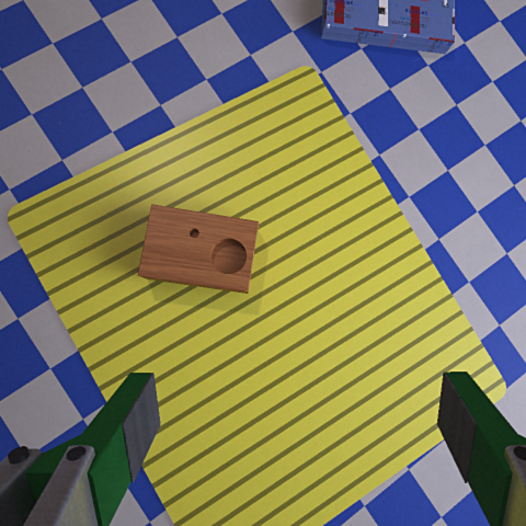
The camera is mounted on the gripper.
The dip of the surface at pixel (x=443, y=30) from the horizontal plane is 0°.
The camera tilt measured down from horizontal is 82°.
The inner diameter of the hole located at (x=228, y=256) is 3 cm.
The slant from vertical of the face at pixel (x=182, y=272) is 90°.
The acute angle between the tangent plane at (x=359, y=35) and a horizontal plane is 89°.
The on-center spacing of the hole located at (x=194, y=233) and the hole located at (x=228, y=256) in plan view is 3 cm.
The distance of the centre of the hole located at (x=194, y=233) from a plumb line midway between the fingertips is 11 cm.
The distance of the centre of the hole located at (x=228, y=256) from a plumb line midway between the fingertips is 8 cm.
